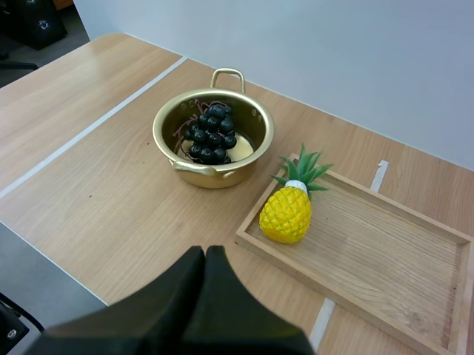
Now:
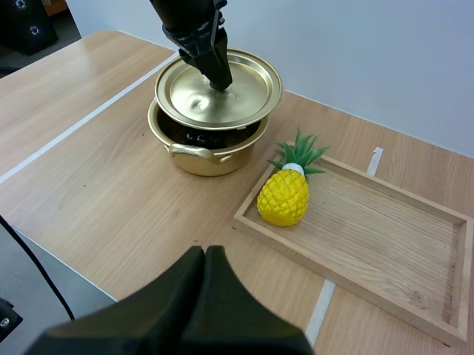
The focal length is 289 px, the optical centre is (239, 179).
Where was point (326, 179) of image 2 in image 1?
[329, 194]
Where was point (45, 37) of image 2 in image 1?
[54, 31]
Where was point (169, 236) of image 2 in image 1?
[172, 249]
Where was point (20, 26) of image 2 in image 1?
[29, 21]
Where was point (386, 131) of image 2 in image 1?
[393, 143]
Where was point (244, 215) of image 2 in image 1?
[246, 231]
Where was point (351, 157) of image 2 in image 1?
[355, 170]
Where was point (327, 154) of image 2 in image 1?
[331, 169]
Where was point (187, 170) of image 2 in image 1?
[191, 182]
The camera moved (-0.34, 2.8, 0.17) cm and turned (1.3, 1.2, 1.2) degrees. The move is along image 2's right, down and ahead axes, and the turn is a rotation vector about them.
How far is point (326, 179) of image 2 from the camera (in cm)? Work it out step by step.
Same point in image 1: (329, 194)
Lens distortion: small
Corrected for the turn = (329, 194) rotated by (-1.3, -1.2, -1.2) degrees = (323, 199)
Shift in y = 199 - 179 = 20 px
Pixels from centre = 199 - 179 = 20 px
Depth = (focal length × move down - pixels from centre × move ahead) / shift = (289 × 2.8 - 20 × 0.17) / 20 = (809.2 - 3.4) / 20 = 805.8 / 20 = 40.3 cm
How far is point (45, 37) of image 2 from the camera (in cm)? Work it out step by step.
Same point in image 1: (54, 31)
Lens distortion: small
Corrected for the turn = (54, 31) rotated by (-1.3, -1.2, -1.2) degrees = (44, 41)
Shift in y = 41 - 37 = 4 px, too small to triangulate
Depth by eye ≈ 201.2 cm
